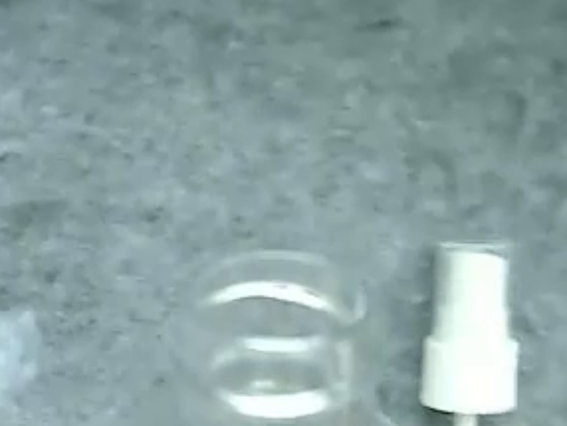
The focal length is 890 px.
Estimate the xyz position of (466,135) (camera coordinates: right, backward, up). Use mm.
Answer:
(45, -229, 19)

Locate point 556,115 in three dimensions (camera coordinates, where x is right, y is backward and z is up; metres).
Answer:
(0.067, -0.229, 0.023)

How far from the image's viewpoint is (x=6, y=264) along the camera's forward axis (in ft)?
0.75

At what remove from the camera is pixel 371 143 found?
22.9 centimetres

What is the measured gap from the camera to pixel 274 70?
227mm

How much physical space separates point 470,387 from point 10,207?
0.405 ft

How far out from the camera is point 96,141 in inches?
8.96

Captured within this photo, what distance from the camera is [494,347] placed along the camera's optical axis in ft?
0.70

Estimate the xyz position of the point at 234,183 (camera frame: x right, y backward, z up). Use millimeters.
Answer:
(-12, -229, 8)

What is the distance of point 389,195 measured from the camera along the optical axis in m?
0.23

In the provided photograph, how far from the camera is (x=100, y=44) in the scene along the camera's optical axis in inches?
8.91

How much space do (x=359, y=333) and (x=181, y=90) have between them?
0.08m

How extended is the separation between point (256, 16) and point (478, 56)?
55 mm

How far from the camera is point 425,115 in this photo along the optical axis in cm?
22.9

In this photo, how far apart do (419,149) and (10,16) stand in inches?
4.21

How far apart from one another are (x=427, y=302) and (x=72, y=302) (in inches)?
3.62

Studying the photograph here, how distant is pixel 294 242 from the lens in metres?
0.23

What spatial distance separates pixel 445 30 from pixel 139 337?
108mm
